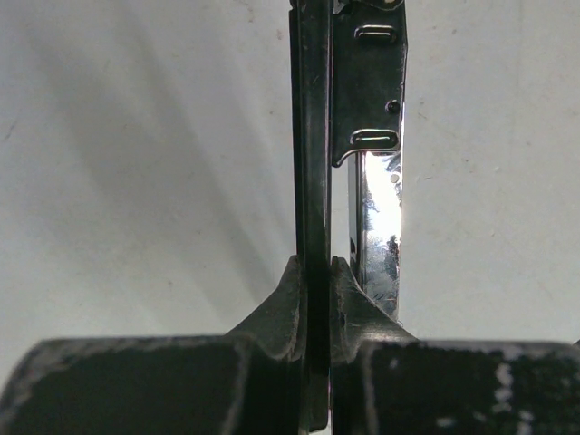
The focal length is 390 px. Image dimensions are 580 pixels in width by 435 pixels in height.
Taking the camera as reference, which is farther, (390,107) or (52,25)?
(52,25)

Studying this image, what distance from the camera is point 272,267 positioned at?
20.0cm

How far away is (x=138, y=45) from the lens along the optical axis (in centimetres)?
21.3

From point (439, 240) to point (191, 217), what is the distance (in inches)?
5.04

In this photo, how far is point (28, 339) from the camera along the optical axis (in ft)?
0.688

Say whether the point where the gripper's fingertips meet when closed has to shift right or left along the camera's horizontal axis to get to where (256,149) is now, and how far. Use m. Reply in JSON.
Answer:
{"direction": "left", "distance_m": 0.029}

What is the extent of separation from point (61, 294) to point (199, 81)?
0.430 feet

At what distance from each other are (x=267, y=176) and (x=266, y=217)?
0.021 meters

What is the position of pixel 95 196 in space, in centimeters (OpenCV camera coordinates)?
(-10.0, -1.1, 21.1)

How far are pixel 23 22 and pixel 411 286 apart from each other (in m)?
0.248

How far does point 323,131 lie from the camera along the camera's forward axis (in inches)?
4.04

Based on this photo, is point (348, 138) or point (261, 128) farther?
point (261, 128)

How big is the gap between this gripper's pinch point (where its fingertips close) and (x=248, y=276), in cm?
6.3

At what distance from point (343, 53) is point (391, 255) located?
0.064 meters

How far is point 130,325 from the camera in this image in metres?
0.205

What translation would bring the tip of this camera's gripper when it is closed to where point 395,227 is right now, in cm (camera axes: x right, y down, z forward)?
(2.2, -1.5, -2.6)

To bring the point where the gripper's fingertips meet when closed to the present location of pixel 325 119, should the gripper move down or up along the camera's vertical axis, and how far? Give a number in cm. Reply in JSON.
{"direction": "up", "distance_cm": 4.4}

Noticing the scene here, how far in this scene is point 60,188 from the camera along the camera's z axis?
0.213m

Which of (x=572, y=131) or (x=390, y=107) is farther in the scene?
(x=572, y=131)

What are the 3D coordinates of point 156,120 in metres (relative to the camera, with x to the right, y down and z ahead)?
(-0.069, -0.051, 0.210)

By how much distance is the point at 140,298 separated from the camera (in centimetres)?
20.6

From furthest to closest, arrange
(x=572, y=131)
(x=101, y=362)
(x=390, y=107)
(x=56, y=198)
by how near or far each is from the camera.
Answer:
(x=56, y=198), (x=572, y=131), (x=390, y=107), (x=101, y=362)

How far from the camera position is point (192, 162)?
20.7 cm

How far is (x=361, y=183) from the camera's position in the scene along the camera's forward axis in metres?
0.117

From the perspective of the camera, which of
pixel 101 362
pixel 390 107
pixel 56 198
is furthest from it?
pixel 56 198

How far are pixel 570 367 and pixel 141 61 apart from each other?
0.753 ft

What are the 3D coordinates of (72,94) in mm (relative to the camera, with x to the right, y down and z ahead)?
(-113, -65, 215)
